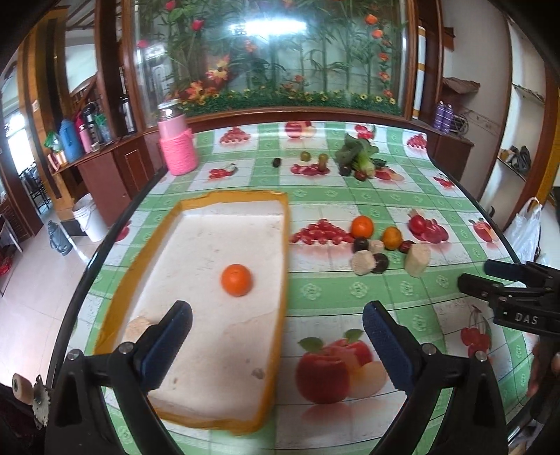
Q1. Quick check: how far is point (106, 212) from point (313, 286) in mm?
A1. Around 1756mm.

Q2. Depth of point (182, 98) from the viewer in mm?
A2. That's 1010mm.

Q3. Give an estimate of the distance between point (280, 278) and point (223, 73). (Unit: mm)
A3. I'd say 1251mm.

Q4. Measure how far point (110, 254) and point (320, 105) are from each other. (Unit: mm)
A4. About 1289mm.

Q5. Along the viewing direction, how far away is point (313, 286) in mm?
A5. About 241mm.

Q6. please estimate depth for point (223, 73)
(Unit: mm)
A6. I'd say 930mm.

